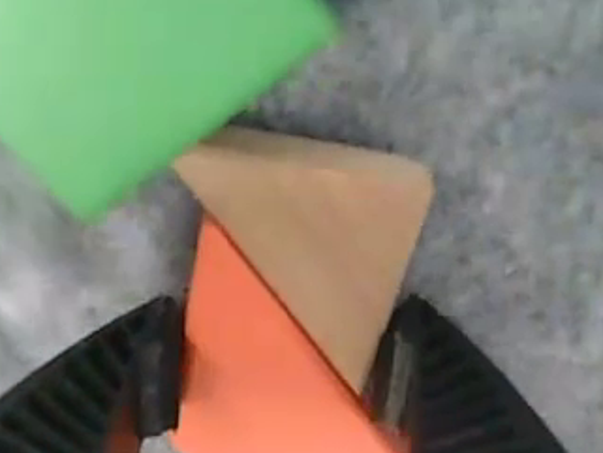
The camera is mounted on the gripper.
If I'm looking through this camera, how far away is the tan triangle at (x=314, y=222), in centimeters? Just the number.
10.2

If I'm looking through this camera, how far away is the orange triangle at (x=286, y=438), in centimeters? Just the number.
11.5

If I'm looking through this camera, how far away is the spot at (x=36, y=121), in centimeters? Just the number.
8.5

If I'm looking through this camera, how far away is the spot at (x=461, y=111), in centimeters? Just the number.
10.5

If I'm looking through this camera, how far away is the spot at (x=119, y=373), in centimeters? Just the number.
10.3

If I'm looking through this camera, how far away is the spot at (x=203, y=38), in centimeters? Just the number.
8.1

